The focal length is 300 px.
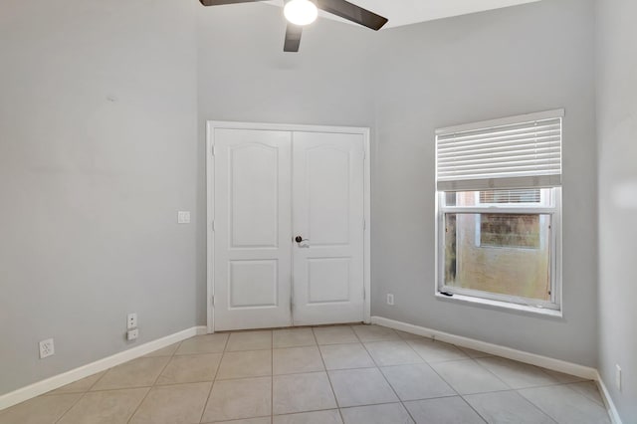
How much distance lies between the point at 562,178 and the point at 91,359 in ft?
12.6

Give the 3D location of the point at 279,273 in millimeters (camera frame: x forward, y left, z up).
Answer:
(3162, 412, -642)

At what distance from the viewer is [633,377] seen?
1548 mm

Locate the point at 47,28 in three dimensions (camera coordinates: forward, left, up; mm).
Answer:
(2066, 1858, 1258)

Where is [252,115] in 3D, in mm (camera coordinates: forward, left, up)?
(3105, 681, 989)

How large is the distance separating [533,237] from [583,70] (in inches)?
50.6

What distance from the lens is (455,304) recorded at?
2.76m

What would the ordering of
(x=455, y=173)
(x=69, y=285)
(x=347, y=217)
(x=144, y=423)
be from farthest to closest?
(x=347, y=217), (x=455, y=173), (x=69, y=285), (x=144, y=423)

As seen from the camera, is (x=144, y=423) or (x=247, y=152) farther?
(x=247, y=152)

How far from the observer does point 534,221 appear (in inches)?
97.2

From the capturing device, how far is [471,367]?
2348 mm

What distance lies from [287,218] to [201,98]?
4.85ft

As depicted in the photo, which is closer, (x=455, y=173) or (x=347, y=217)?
(x=455, y=173)

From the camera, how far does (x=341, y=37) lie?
3.21 m

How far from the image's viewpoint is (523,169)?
8.03 ft

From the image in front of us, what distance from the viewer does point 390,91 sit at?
3.13m

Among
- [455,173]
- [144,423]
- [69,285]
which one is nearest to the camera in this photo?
[144,423]

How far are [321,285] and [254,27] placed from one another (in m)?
2.77

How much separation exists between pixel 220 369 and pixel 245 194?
159 centimetres

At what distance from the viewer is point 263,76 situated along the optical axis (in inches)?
122

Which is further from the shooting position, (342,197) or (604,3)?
(342,197)

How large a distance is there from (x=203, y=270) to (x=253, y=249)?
53 centimetres

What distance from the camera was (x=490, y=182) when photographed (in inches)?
101
